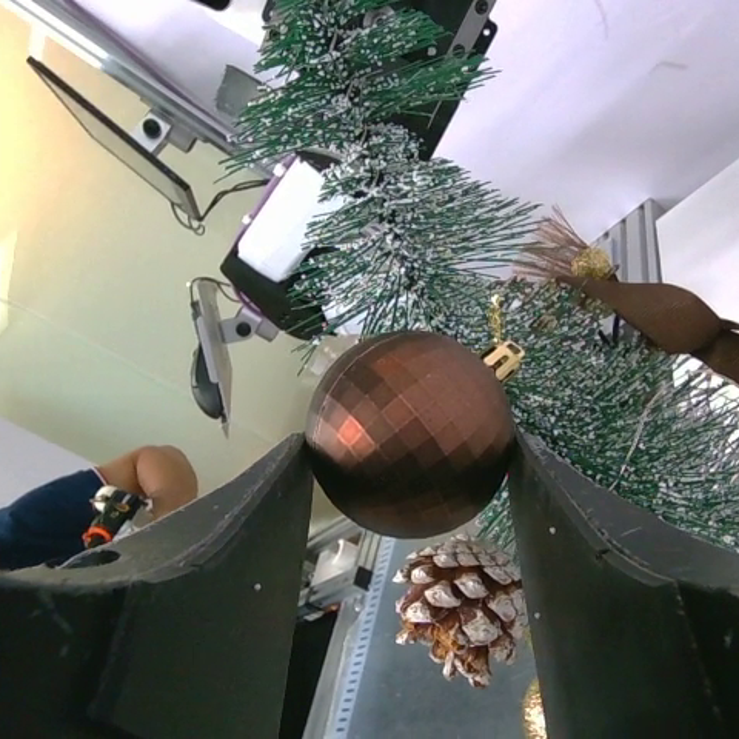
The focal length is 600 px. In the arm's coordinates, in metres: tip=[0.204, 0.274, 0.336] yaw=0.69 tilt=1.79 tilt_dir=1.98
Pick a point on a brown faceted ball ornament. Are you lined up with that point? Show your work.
Brown faceted ball ornament: at (411, 431)
Where the gripper would land, going straight down: (410, 441)
Gap right in the image ≈ 0.013 m
Gap up in the image ≈ -0.017 m
Image right, in the arm's axes = (cos(yaw), sin(yaw)) = (cos(0.69), sin(0.69)) = (0.771, 0.637)
Image up, in the arm's axes = (-sin(yaw), cos(yaw)) = (-0.637, 0.771)
Move = gap right × image right + gap up × image up = 0.013 × (0.771, 0.637) + (-0.017) × (-0.637, 0.771) = (0.021, -0.005) m
New position = tip + move = (0.204, 0.274) + (0.021, -0.005) = (0.225, 0.269) m
Distance to move = √(0.021² + (-0.005)²) = 0.022 m
Lined up (within 0.02 m)? 0.022 ≥ 0.02, so no
